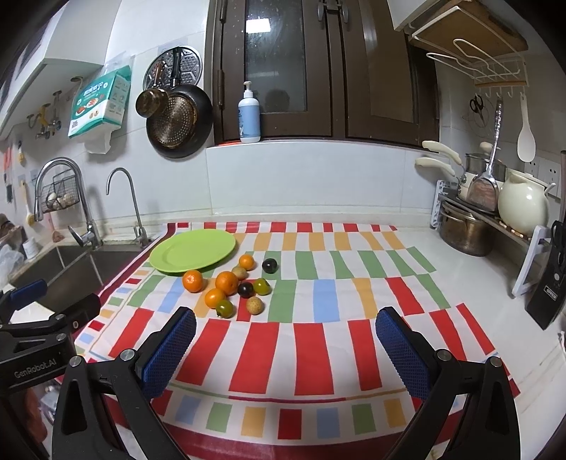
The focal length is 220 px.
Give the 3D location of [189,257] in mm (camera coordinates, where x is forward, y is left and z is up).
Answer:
(473, 225, -32)

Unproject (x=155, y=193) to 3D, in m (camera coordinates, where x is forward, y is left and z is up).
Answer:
(0.607, 0.428, 0.165)

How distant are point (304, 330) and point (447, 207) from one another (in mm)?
526

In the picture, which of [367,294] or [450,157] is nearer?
[367,294]

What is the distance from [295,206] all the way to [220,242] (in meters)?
0.240

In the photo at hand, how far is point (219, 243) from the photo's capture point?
0.522 m

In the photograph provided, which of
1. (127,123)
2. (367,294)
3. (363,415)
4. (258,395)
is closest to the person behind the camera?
(363,415)

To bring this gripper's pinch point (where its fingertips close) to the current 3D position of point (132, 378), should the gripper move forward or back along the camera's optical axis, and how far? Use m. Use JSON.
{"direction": "back", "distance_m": 0.081}

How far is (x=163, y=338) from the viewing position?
74 millimetres

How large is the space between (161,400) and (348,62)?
0.862 metres

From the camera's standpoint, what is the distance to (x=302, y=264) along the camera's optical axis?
448mm

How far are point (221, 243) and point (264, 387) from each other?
14.84 inches

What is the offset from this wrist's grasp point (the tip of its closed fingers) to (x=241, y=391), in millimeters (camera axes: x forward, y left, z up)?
(70, 51, -128)

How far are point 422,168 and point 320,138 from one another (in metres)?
0.333

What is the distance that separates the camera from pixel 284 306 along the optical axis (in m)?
0.334

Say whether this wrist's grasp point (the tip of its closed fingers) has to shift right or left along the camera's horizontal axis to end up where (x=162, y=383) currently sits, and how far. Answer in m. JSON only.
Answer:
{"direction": "left", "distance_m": 0.051}

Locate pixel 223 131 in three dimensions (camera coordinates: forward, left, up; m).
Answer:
(0.588, 0.195, 0.346)

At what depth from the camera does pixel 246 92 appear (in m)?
0.492

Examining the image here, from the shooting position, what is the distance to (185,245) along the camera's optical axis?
0.532m

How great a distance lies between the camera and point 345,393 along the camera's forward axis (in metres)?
0.193

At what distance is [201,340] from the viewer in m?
0.266

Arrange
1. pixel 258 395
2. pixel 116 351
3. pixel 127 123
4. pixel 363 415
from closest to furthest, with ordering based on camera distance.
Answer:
1. pixel 363 415
2. pixel 258 395
3. pixel 116 351
4. pixel 127 123

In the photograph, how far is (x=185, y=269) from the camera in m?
0.401

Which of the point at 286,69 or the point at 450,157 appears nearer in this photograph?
the point at 450,157

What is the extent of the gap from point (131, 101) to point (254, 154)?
485mm

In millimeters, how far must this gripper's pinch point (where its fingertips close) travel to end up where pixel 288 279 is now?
272
